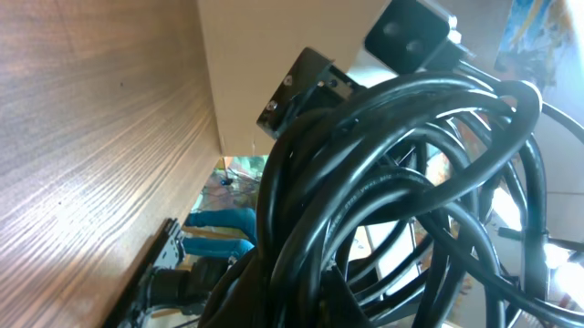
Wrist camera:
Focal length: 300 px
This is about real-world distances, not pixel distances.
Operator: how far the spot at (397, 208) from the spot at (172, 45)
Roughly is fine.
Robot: 67 cm
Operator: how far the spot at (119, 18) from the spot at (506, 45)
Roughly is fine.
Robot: 249 cm
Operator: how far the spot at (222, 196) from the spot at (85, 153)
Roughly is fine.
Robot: 234 cm
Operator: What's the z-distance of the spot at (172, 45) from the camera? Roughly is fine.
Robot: 63 cm
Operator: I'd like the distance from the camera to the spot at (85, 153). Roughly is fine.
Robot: 40 cm
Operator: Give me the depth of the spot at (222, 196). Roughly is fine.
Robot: 269 cm
